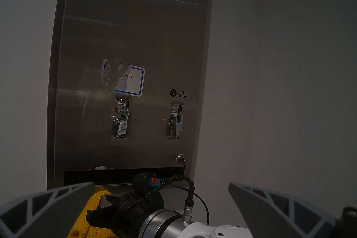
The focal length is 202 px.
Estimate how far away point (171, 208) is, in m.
0.547
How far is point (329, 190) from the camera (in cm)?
44.9
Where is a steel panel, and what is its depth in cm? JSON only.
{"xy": [134, 32], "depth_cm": 38.5}
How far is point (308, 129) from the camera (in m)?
0.506
